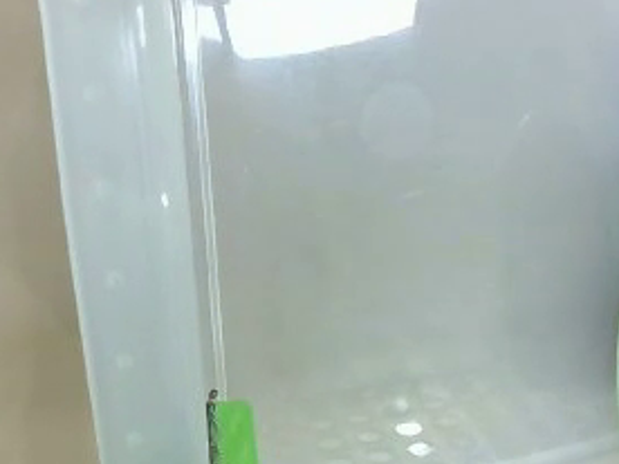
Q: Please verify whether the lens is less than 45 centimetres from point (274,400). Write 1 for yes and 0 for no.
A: 1
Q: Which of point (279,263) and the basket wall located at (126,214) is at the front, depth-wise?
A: The basket wall located at (126,214), I think.
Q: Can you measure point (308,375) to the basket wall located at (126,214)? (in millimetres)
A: About 127 millimetres apart.
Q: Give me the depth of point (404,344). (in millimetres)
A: The depth is 210 millimetres.
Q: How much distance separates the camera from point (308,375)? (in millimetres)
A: 207 millimetres from the camera.
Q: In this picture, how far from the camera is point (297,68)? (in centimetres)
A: It's 18.1 centimetres away.
